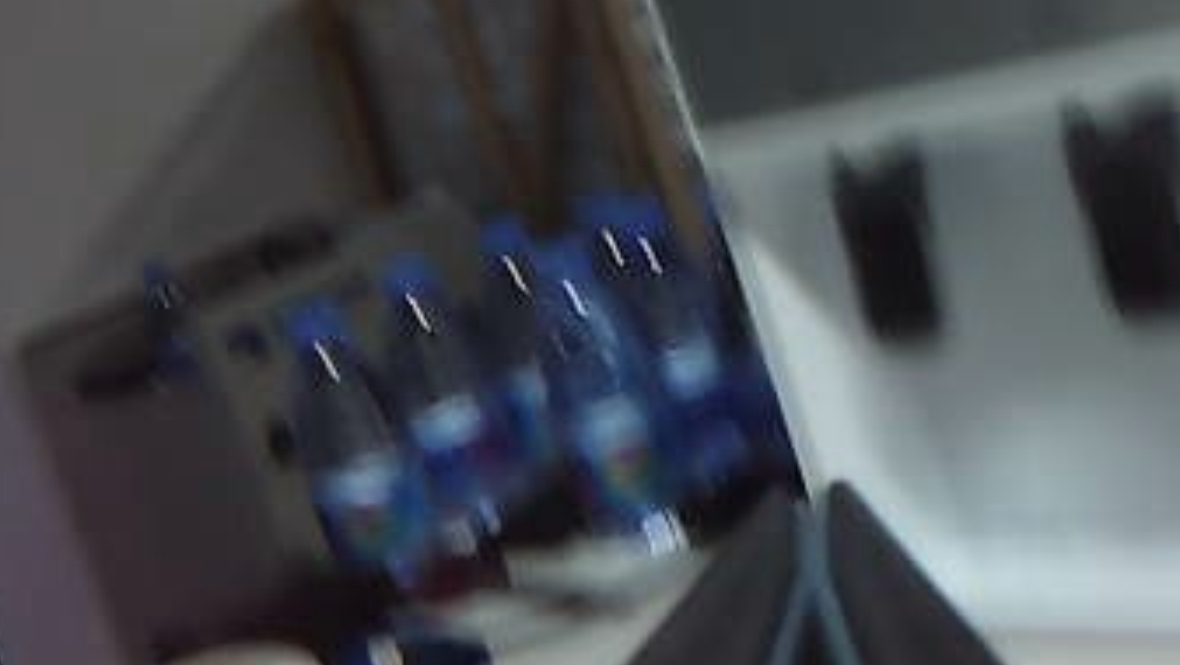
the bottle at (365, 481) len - 17.1 cm
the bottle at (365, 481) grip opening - 5.6 cm
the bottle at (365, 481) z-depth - 92.3 cm
